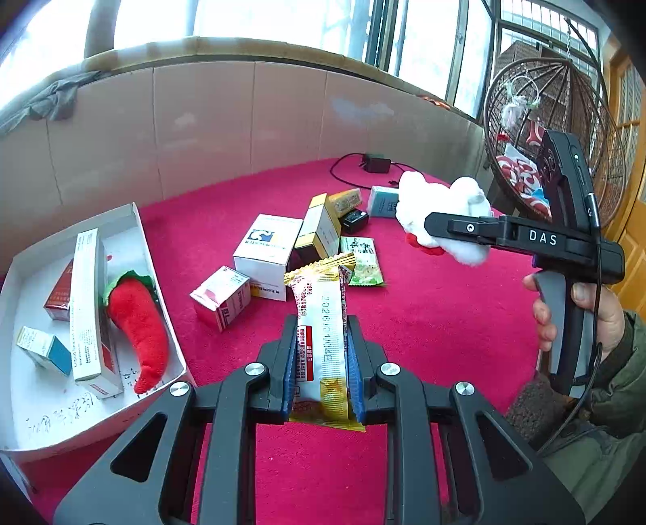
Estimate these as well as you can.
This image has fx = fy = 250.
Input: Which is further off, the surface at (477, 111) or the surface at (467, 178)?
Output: the surface at (477, 111)
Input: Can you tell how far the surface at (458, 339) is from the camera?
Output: 22.9 centimetres
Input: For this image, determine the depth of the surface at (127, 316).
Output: 15.7 centimetres
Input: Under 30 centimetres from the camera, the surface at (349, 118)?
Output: no
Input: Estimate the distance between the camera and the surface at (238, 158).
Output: 46.2 centimetres
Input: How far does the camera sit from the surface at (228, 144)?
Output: 42.7 centimetres
